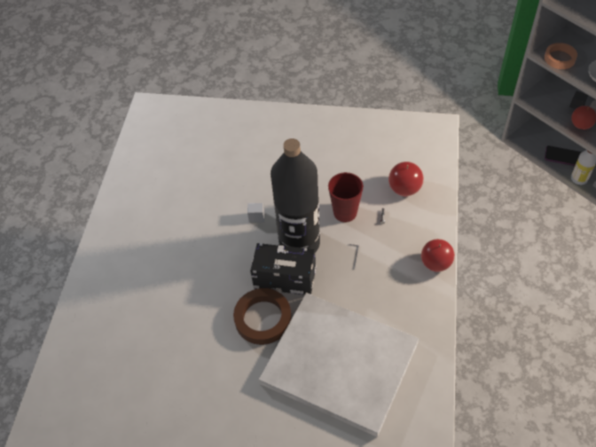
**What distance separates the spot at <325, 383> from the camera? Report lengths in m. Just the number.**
1.32

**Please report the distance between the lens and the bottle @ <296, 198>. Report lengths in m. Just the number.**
1.33

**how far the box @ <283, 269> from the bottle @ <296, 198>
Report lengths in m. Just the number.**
0.16

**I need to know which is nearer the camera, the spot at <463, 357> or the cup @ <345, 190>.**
cup @ <345, 190>

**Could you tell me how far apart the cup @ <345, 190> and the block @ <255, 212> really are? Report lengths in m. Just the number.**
0.20

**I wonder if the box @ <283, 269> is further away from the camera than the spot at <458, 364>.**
no

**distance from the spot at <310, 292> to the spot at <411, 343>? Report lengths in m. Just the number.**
0.22

